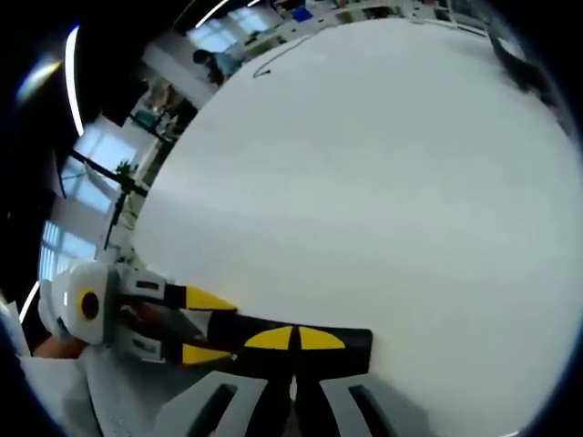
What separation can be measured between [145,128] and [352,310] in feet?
6.94

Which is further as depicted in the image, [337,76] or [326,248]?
[337,76]

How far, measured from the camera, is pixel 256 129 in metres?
0.29

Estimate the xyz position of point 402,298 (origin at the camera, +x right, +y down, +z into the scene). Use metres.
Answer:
(0.071, 0.042, 0.107)

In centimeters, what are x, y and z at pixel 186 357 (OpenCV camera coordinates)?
(-7.5, 8.7, 10.0)

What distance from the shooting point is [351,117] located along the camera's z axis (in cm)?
18.7

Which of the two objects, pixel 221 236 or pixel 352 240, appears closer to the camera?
pixel 352 240

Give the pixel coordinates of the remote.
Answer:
[351, 350]

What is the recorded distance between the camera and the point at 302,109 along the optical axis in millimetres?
241

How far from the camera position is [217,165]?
31.0 centimetres

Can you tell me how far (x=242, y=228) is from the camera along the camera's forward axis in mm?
208

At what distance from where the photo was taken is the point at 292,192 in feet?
0.62

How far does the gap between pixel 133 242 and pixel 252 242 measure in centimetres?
61.9

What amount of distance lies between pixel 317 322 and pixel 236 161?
0.828 ft

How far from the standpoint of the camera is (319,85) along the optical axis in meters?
0.25

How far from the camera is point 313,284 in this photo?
14.3 centimetres

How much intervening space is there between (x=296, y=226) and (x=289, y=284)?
0.170ft

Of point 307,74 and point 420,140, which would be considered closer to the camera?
point 420,140
